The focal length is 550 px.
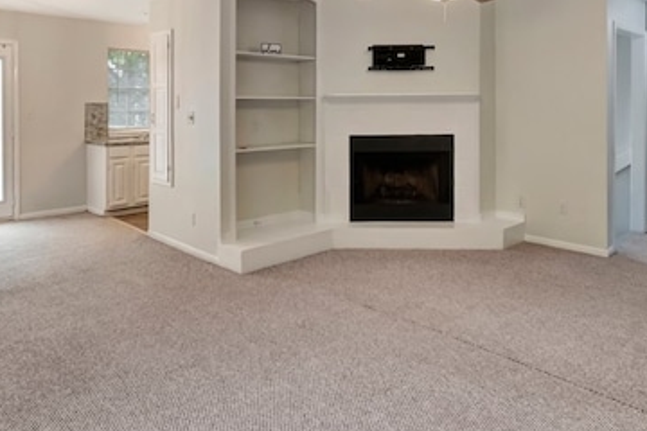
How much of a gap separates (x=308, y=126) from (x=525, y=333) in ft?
10.8

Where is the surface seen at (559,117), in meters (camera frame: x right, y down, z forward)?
(2.41, -1.01, 5.54)

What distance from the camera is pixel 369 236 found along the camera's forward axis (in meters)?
5.77

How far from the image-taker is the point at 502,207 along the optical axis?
20.1 feet

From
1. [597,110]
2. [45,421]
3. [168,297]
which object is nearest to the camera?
[45,421]

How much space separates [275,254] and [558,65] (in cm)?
340

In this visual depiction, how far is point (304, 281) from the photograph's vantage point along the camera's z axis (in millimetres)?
4778

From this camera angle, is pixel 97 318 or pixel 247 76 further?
pixel 247 76

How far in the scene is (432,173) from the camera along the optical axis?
595cm

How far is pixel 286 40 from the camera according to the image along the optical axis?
5891mm

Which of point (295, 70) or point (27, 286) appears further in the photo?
point (295, 70)

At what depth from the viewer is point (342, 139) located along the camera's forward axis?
584 cm

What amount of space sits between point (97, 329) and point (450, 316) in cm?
239

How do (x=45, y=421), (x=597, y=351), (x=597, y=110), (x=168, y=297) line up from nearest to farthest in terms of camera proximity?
(x=45, y=421)
(x=597, y=351)
(x=168, y=297)
(x=597, y=110)

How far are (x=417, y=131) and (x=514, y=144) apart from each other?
3.50ft

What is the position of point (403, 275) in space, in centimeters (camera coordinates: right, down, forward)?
(69, 50, 488)

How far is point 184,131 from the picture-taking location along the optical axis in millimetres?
5563

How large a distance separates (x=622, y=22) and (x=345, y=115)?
118 inches

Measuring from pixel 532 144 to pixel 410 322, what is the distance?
2896mm

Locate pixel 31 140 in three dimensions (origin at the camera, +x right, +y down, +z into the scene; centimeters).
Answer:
(-384, -100, 722)

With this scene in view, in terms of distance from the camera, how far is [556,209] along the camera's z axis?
5.72 m

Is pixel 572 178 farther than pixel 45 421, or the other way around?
pixel 572 178

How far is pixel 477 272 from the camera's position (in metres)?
4.96
